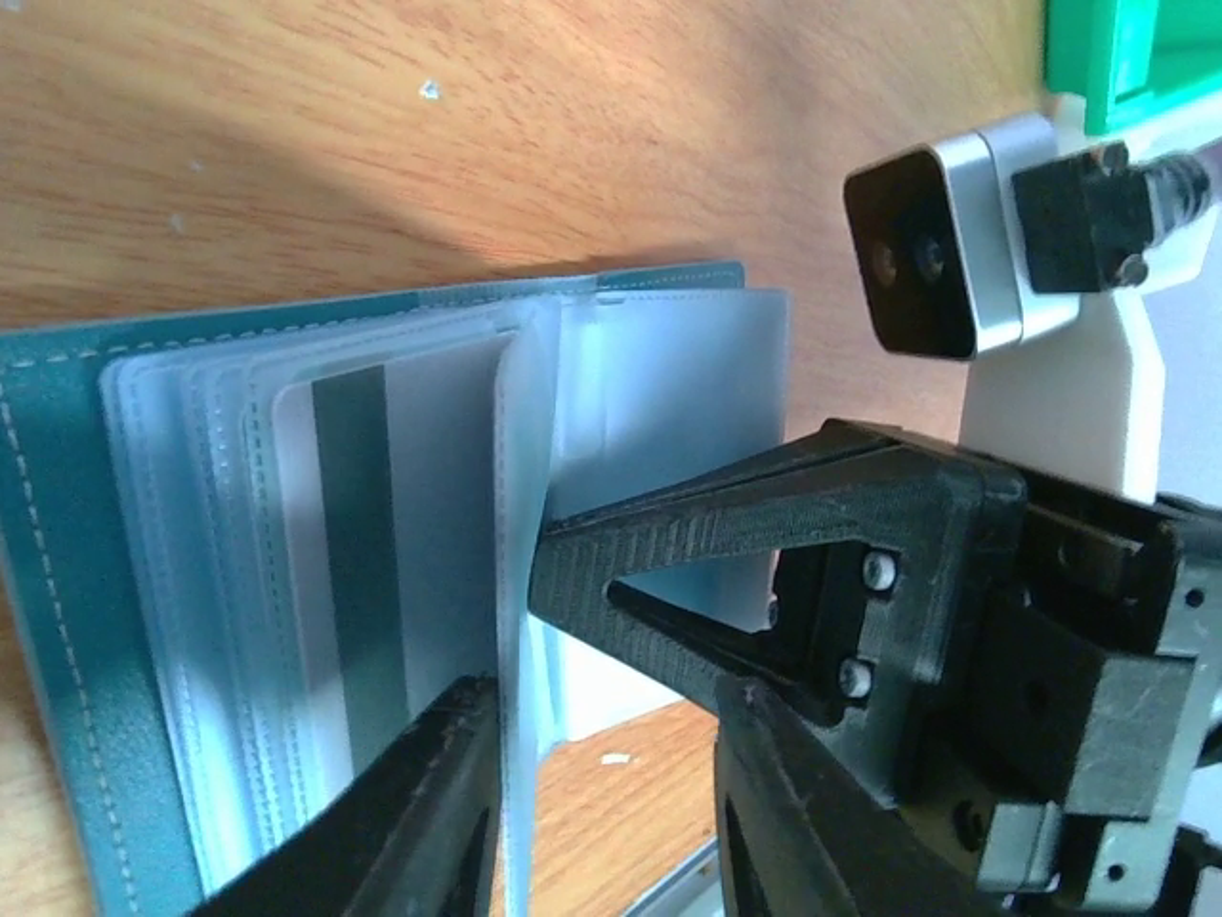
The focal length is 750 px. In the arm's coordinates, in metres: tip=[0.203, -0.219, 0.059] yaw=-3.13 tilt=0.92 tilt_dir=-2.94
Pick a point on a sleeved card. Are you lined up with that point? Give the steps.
Sleeved card: at (359, 574)
Going straight down, the gripper lands at: (394, 608)
Gap right in the image ≈ -0.005 m
Gap up in the image ≈ 0.008 m
Image right, in the arm's axes = (cos(yaw), sin(yaw)) = (cos(-3.13), sin(-3.13)) = (-1.000, -0.012)
Image up, in the arm's axes = (-sin(yaw), cos(yaw)) = (0.012, -1.000)
Move = gap right · image right + gap up · image up = -0.005 · (-1.000, -0.012) + 0.008 · (0.012, -1.000) = (0.005, -0.008) m
Goal = tip + move = (0.203, -0.219) + (0.005, -0.008) = (0.208, -0.227) m
Length of the move = √(0.005² + (-0.008)²) = 0.009 m
Lined up (within 0.02 m)? 0.009 < 0.02, so yes
